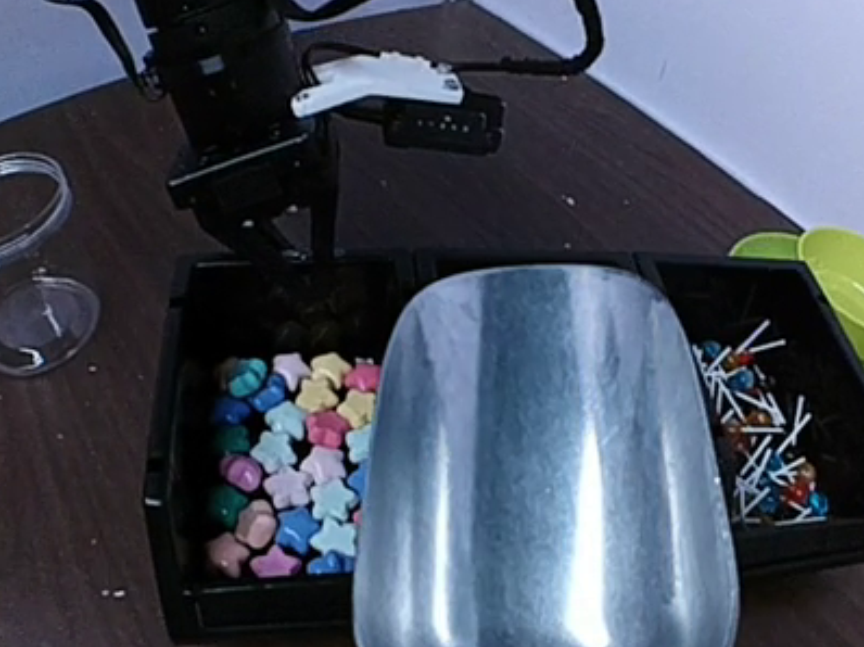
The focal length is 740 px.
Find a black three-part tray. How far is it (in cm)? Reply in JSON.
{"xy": [337, 307], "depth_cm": 37.1}
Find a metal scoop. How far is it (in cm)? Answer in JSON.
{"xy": [550, 585], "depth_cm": 12.5}
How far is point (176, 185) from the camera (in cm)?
26.1
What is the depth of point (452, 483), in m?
0.13
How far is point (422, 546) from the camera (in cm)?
12.0
